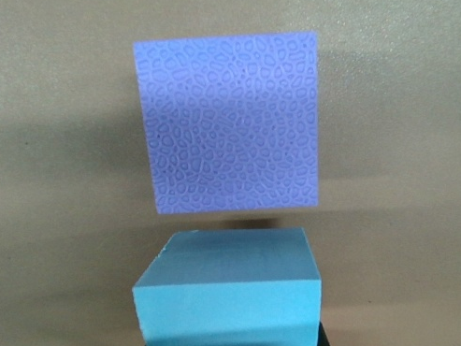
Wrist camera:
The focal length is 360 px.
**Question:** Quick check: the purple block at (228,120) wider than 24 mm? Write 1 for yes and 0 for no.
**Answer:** 1

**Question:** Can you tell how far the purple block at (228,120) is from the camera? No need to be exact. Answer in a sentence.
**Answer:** The purple block at (228,120) appears at a camera distance of 122 mm.

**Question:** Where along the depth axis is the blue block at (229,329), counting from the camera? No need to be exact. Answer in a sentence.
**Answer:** The depth at the blue block at (229,329) is 123 mm.

